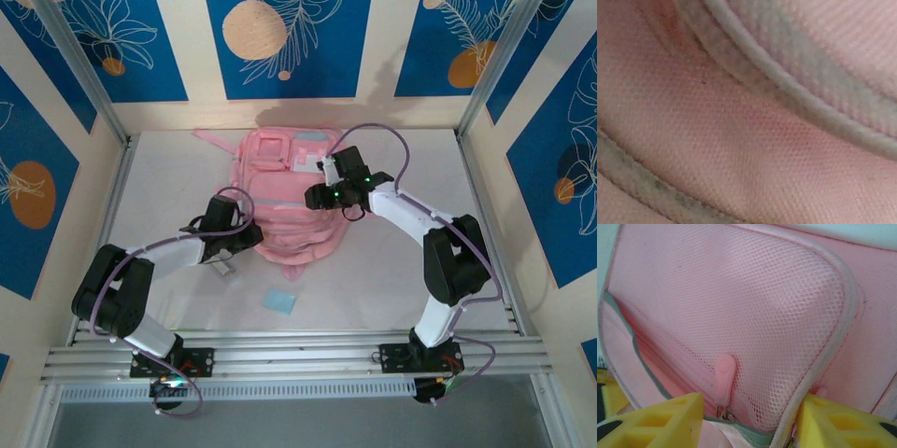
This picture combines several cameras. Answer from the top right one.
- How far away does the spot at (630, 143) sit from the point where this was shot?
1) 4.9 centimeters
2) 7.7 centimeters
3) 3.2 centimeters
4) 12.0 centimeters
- 2
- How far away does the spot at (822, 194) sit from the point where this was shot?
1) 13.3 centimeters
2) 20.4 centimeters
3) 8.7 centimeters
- 3
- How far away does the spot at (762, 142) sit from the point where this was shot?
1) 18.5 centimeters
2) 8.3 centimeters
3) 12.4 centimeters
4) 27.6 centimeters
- 2
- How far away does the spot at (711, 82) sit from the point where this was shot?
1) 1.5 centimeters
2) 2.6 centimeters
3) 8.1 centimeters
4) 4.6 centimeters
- 3
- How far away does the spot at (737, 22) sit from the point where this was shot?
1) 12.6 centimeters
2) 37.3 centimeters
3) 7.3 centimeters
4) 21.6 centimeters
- 3
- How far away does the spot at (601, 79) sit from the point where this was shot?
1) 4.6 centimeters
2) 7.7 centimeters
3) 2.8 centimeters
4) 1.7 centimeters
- 2
